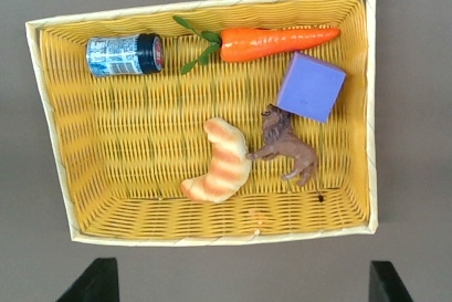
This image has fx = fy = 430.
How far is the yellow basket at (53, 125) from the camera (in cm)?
50.7
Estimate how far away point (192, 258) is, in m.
0.60
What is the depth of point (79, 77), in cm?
53.5
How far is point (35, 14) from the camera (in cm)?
53.8
